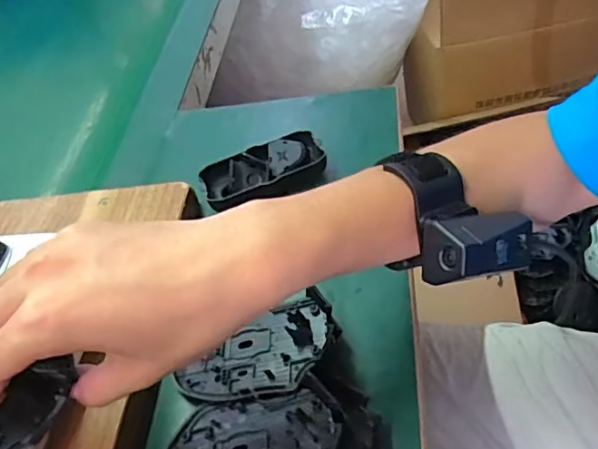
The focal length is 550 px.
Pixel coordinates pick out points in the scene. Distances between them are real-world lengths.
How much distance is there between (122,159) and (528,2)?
1033 millimetres

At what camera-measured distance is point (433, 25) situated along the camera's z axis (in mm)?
1230

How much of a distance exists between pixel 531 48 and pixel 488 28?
15.6cm

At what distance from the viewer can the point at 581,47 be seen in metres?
1.340

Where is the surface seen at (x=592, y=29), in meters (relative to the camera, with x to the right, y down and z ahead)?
(0.732, -0.486, 1.303)

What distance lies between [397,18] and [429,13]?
0.095 meters

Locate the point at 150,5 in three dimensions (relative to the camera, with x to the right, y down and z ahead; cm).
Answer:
(-32.4, -48.4, 123.9)

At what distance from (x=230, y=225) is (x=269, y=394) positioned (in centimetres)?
13.1

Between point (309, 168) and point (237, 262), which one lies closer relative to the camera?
point (237, 262)

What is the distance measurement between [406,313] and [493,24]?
1.060 meters

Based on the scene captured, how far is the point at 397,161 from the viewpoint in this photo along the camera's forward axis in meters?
0.309

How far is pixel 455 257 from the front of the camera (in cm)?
25.8

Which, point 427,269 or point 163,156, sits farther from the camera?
point 163,156

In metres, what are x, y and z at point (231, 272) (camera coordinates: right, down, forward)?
(-0.030, 0.022, 0.255)

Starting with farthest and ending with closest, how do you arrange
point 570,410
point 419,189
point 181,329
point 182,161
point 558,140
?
point 182,161 > point 570,410 > point 558,140 > point 419,189 > point 181,329

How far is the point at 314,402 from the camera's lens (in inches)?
12.88

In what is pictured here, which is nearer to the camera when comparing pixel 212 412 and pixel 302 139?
pixel 212 412

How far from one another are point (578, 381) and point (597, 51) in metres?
1.229

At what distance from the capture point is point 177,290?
0.249 m

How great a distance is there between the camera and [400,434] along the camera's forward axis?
329mm

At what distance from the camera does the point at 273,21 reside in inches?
47.92

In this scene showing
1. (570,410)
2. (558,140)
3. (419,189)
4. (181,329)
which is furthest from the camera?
(570,410)

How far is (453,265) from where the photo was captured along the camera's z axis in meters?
0.261
